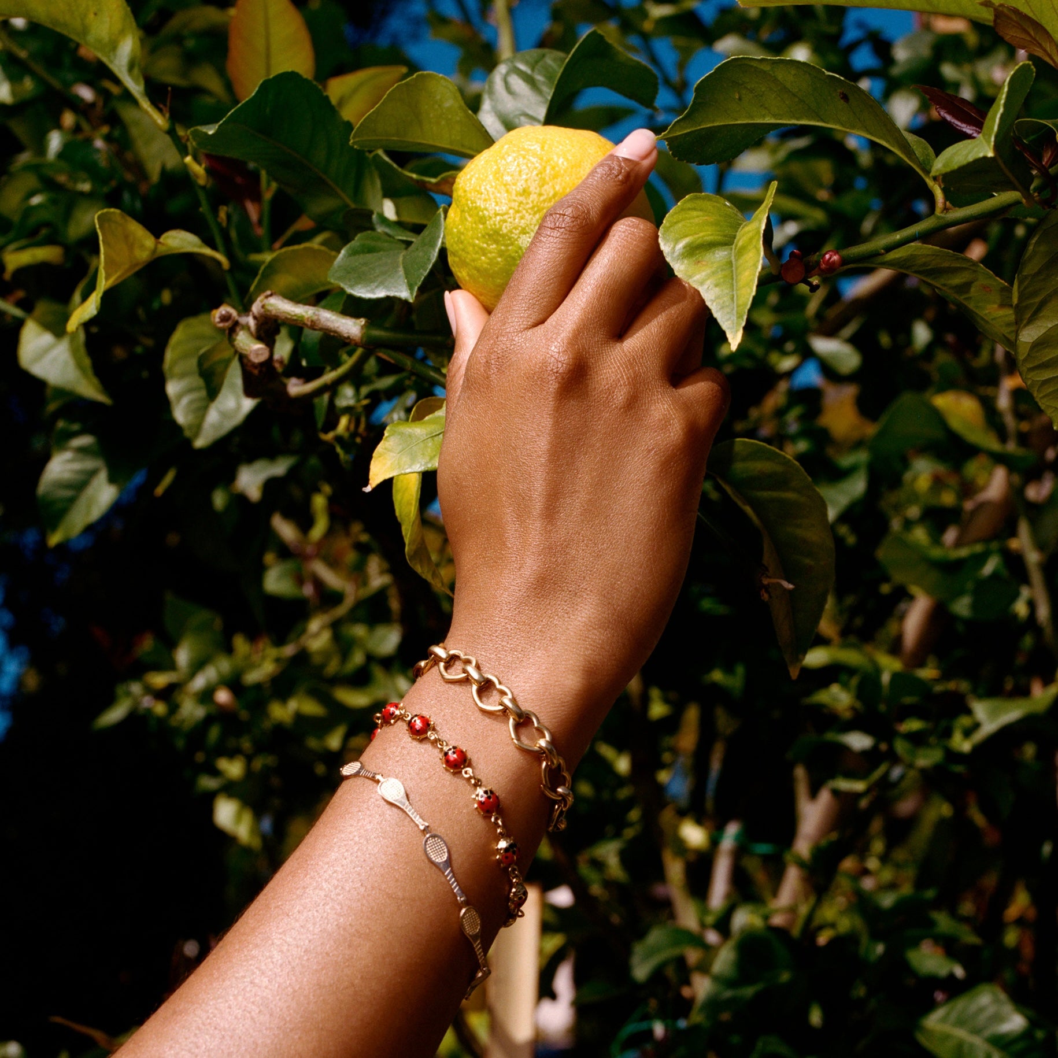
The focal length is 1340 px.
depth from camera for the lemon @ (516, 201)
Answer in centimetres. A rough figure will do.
around 40 cm
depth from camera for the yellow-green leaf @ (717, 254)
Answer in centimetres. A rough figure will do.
around 35 cm
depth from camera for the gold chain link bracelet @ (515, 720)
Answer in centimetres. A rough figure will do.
around 38 cm
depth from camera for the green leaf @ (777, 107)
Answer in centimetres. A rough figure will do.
around 37 cm
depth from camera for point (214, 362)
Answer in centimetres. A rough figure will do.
around 51 cm
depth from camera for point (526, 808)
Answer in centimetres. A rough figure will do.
around 38 cm
